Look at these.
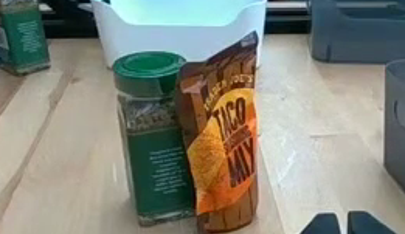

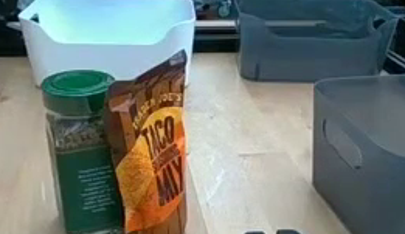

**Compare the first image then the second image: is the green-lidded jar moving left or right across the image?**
left

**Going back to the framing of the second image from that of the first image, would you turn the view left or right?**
right

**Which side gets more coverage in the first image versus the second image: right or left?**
left

